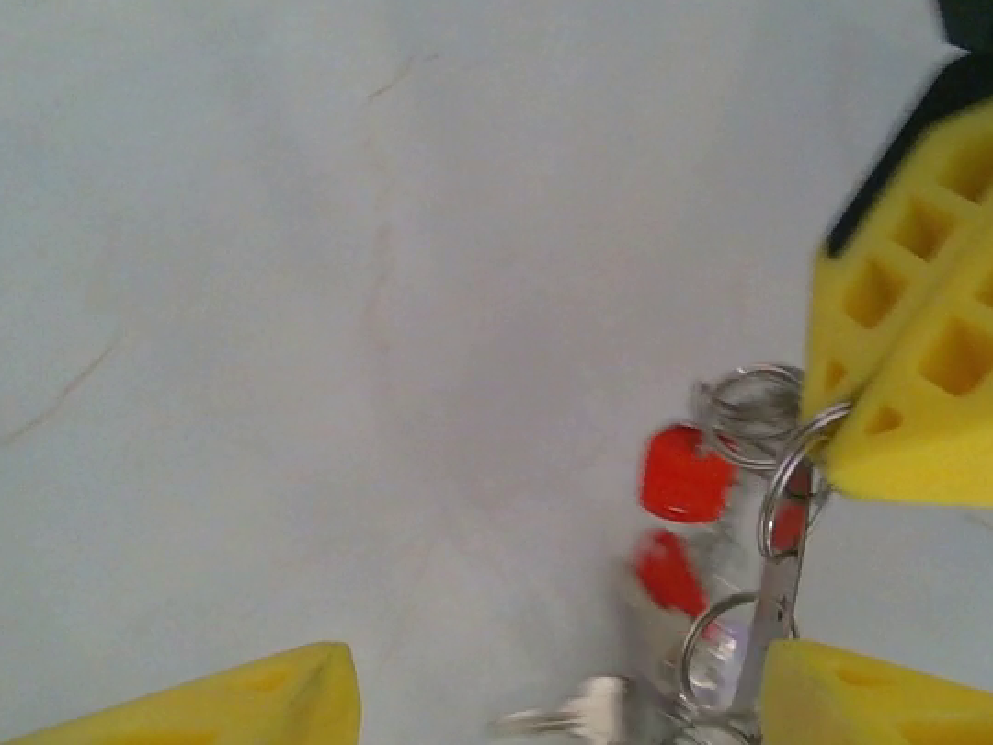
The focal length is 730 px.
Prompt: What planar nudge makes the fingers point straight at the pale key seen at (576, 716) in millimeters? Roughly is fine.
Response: 7 to the right; 126 down

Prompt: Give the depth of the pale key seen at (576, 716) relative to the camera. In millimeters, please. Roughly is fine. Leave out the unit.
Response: 243

